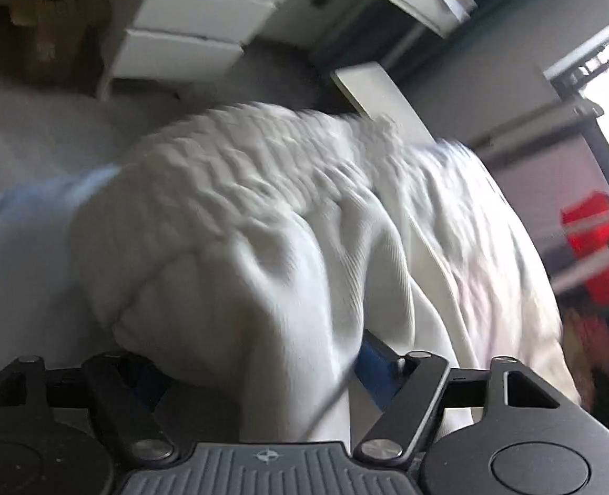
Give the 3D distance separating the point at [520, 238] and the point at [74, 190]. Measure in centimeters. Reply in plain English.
The straight-line distance between the point at [520, 238] and the point at [74, 190] is 56 cm.
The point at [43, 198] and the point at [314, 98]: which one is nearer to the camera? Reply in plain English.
Of the point at [43, 198] and the point at [314, 98], the shallower in depth is the point at [43, 198].
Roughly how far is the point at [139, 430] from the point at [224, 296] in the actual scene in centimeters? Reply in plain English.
The distance from the point at [139, 430] to the point at [224, 296] is 4 cm.
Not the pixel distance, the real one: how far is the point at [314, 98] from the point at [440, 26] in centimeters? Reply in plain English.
The 3D distance between the point at [314, 98] and the point at [440, 26] comes to 66 cm.
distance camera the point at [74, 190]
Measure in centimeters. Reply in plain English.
The point at [74, 190] sits 18 cm from the camera.
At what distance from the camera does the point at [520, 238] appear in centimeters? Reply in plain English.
The distance between the lens and the point at [520, 238] is 52 cm.
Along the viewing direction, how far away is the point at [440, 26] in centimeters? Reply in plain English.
The point at [440, 26] has a depth from the camera of 131 cm.
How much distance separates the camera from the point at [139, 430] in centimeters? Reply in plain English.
The point at [139, 430] is at a depth of 6 cm.
